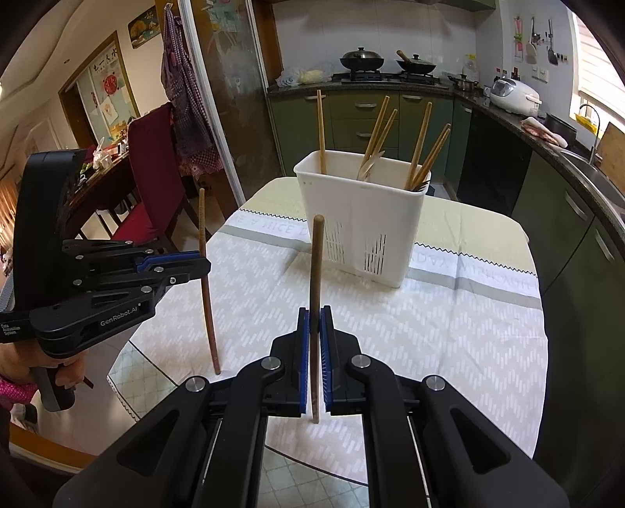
The camera is separated from pixel (478, 359) by 22.3 centimeters.
Between pixel (118, 238) and pixel (339, 119), the one more in the foreground is pixel (118, 238).
Comparing pixel (397, 291) and pixel (481, 349), the smaller distance from the camera belongs to pixel (481, 349).
When pixel (368, 172) and pixel (234, 187) are compared by distance to the camera, the closer is pixel (368, 172).
